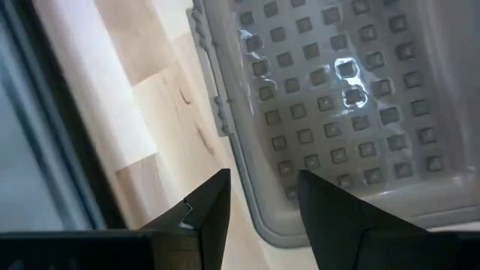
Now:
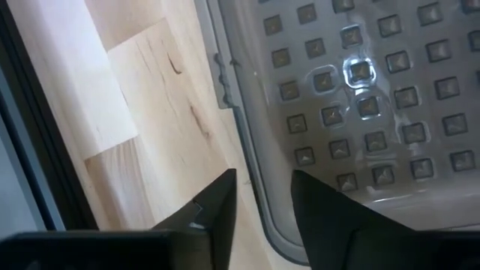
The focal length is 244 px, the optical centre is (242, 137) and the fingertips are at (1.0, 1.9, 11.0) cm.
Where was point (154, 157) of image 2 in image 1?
[170, 168]
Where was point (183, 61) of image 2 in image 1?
[191, 94]
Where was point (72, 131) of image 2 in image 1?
[105, 149]
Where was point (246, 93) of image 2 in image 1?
[239, 120]
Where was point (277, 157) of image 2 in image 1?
[265, 165]
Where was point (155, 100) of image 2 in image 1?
[170, 125]
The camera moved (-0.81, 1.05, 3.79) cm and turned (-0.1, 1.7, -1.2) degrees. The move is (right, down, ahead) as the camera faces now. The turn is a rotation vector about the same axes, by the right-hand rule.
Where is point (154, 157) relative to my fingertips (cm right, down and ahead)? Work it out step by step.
Match in image 1: (170, 168)
Lens distortion: small
Without the rotation = (170, 168) rotated by (0.1, -1.7, 1.2) degrees = (161, 166)
Shift in y = 166 - 157 = 9 px, too small to triangulate
Estimated depth ~ 14.1 cm
Right of the camera = (x - centre x) * depth / focal length = (154 - 242) * 14.1 / 244 = -5.1 cm
Down from the camera = (y - centre y) * depth / focal length = (157 - 137) * 14.1 / 244 = 1.2 cm
Offset = (right, down, depth) - fingertips = (-5.1, 1.2, 14.1) - (1.0, 1.9, 11.0) = (-6.1, -0.7, 3.1) cm
Between the fingers? no
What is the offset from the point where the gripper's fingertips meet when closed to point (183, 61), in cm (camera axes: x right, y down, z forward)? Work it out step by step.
Match in image 1: (191, 94)
Lens distortion: small
Without the rotation = (191, 94) rotated by (0.1, -1.7, 1.2) degrees = (184, 92)
Shift in y = 92 - 61 = 31 px
Pixels from centre = 92 - 137 = -45 px
Depth = (focal length * move down - pixels from centre * move ahead) / shift = (244 * 1.05 - (-45) * 3.79) / 31 = (256.2 - (-170.55)) / 31 = 426.75 / 31 = 13.8 cm
Right of the camera = (x - centre x) * depth / focal length = (183 - 242) * 13.8 / 244 = -3.3 cm
Down from the camera = (y - centre y) * depth / focal length = (61 - 137) * 13.8 / 244 = -4.3 cm
Offset = (right, down, depth) - fingertips = (-3.3, -4.3, 13.8) - (1.0, 1.9, 11.0) = (-4.3, -6.2, 2.8) cm
Between the fingers? no
